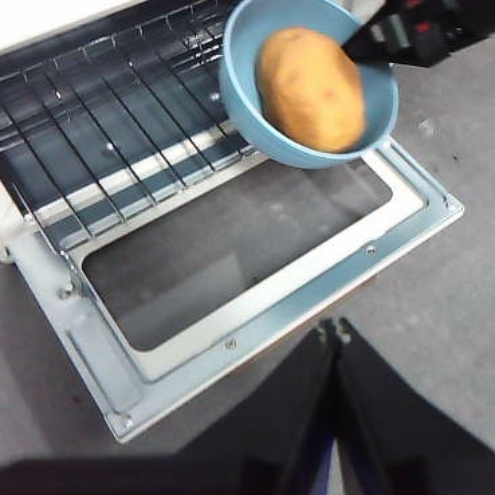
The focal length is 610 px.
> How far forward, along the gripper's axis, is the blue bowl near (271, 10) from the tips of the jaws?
approx. 0.335 m
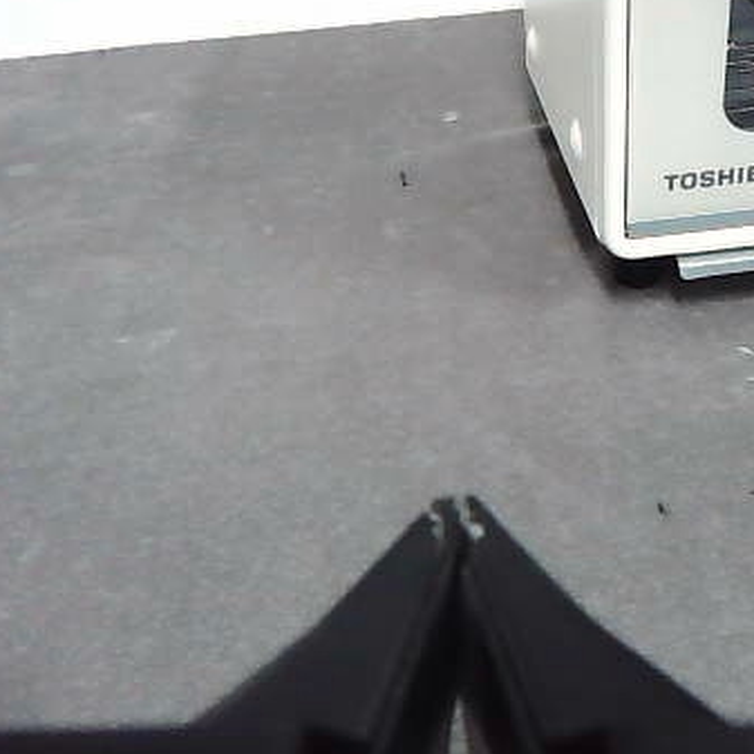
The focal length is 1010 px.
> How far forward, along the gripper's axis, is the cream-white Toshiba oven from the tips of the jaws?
approx. 0.239 m
